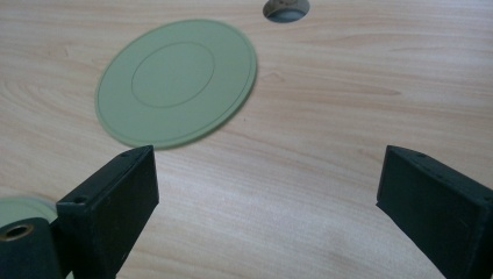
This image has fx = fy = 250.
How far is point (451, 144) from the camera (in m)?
0.17
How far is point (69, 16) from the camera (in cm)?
33.2
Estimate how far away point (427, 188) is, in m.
0.07
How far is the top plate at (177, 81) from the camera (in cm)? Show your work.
Real size ≈ 15.7 cm
Edge pixels: (102, 124), (249, 43)
Size in pixels = √((249 − 102)² + (124 − 43)²) = 168 px
Depth = focal length × real size ÷ size in pixels = 250 × 15.7 ÷ 168 = 23.4 cm
